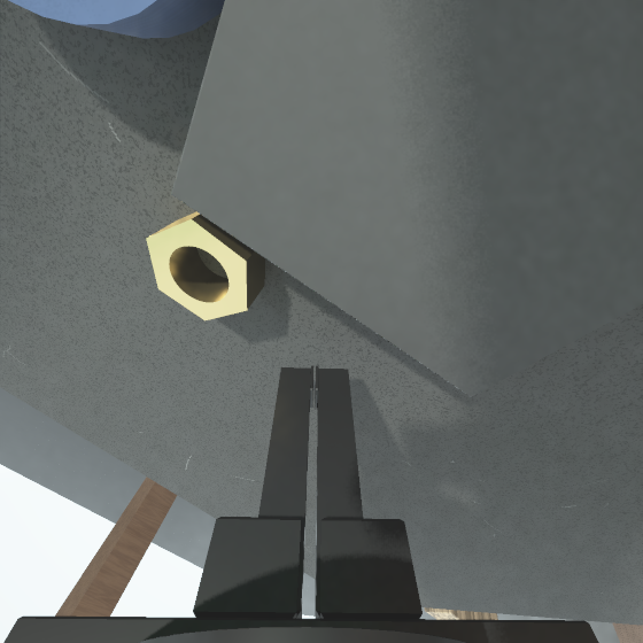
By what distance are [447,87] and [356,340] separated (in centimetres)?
10.0

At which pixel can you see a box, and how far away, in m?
(433, 165), 0.076 m

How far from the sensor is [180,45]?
0.091 meters

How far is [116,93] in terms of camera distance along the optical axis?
0.336 feet

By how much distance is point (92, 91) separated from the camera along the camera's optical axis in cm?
10.3

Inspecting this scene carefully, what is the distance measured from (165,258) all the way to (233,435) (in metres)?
0.155

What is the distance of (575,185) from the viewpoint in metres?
0.072

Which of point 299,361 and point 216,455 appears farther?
point 216,455

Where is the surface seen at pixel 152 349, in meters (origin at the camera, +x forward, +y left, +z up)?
(0.183, 0.103, -0.017)

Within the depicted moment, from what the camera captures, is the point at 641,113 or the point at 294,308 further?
the point at 294,308

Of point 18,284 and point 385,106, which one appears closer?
point 385,106

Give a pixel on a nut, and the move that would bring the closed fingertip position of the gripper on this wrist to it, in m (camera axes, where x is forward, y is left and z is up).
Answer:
[194, 274], offset (-0.011, 0.051, 0.045)

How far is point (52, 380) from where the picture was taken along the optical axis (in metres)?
0.232

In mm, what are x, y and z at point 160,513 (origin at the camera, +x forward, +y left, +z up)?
(1337, 714, -852)

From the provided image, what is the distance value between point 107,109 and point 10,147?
53 mm

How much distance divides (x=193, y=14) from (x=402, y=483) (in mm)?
257

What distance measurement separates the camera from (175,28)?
0.083m

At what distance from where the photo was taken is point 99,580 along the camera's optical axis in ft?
3.636

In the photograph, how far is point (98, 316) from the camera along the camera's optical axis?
175 mm
